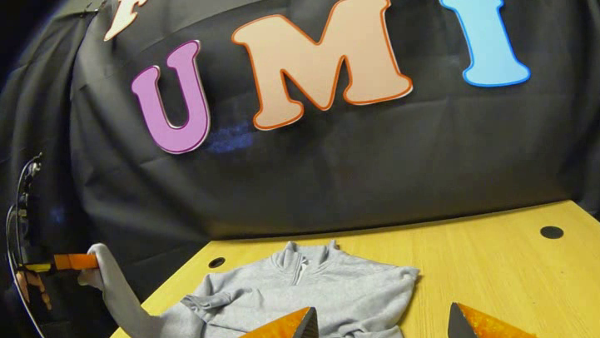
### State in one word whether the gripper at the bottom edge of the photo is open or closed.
Open

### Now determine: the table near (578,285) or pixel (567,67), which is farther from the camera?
Pixel (567,67)

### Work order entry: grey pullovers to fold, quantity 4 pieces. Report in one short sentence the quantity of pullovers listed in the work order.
The work order lists 4 pieces.

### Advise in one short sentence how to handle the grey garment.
Grip the fabric gently by an edge and move it slowly so it doesn't snag or bunch up.

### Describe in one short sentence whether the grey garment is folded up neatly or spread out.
It is spread out on the table with some wrinkles, and one sleeve is being lifted.

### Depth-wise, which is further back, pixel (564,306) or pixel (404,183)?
Pixel (404,183)

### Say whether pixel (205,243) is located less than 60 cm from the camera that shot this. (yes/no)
No

